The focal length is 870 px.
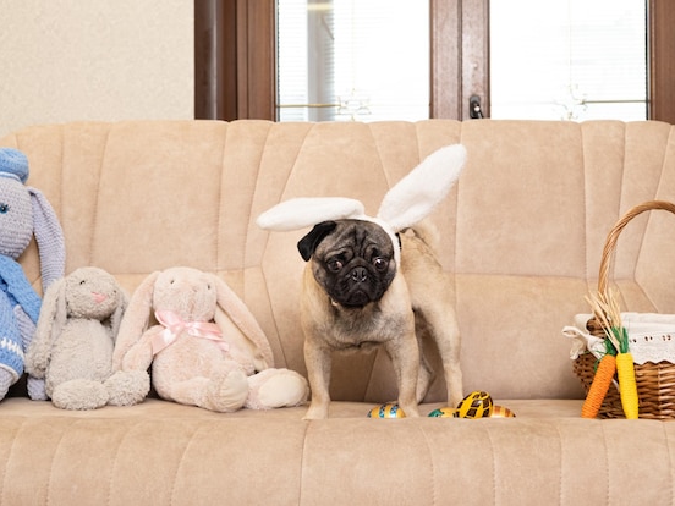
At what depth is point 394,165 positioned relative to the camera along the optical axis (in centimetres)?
202

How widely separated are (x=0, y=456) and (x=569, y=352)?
119 centimetres

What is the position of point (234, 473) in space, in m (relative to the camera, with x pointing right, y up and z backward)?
(-0.13, -0.28, -1.10)

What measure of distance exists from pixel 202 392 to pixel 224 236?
474mm

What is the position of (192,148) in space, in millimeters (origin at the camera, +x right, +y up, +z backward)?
(-343, 247, -2066)

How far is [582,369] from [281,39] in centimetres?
205

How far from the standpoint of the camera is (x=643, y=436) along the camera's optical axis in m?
1.14

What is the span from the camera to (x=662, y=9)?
3135mm

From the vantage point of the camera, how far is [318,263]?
145cm

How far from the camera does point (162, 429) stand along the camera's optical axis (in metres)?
1.16

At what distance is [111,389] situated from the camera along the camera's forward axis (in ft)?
5.44

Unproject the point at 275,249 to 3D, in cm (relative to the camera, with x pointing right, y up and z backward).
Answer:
(-14, 1, -196)

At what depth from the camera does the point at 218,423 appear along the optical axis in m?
1.18

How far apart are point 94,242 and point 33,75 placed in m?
1.13

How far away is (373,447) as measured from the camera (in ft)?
3.64

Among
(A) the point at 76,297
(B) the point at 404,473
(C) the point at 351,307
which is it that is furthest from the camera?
(A) the point at 76,297

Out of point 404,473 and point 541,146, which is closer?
point 404,473

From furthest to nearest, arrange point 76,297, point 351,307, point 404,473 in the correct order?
point 76,297 → point 351,307 → point 404,473

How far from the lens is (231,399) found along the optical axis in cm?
159

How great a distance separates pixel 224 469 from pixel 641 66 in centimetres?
261

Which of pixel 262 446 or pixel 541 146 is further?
pixel 541 146

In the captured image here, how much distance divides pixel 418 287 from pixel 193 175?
2.17 ft

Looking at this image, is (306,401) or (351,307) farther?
(306,401)
